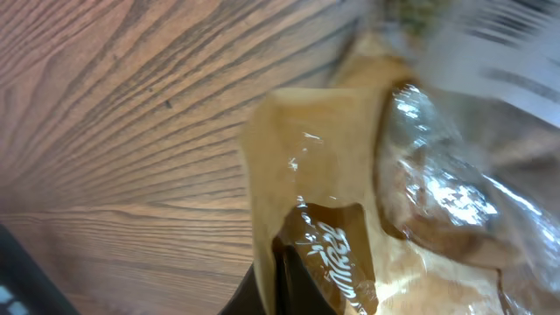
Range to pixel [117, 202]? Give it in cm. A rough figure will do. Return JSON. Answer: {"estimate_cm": 24}
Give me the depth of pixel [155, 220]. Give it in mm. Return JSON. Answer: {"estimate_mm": 232}
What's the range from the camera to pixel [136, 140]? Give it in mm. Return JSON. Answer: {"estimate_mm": 191}
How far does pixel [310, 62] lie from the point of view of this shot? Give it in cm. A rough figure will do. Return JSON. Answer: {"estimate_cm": 12}
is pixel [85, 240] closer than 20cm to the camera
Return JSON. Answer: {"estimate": false}
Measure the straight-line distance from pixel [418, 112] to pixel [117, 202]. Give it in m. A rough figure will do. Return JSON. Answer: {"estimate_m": 0.24}
